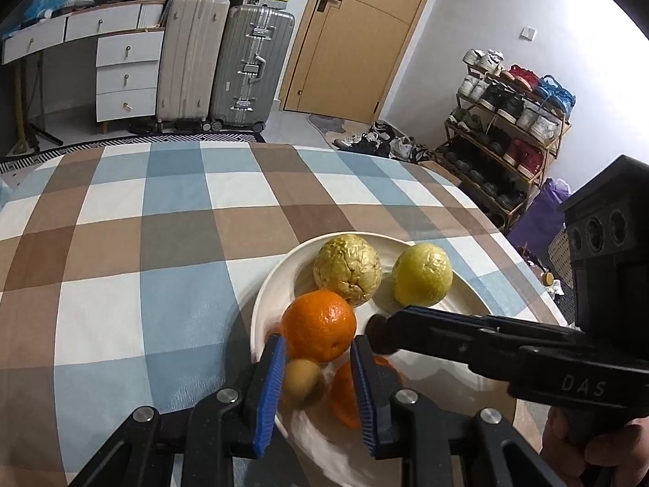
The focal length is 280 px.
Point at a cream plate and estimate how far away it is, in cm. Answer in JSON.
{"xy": [271, 294], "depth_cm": 16.6}
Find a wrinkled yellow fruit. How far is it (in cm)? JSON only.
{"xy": [347, 268], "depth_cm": 16.9}
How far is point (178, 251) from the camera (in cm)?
19.3
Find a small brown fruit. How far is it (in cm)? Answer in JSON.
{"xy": [301, 380], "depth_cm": 13.1}
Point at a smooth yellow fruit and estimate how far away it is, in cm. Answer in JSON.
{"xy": [423, 275], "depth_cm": 18.9}
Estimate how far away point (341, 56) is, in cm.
171.6
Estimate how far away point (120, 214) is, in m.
0.198
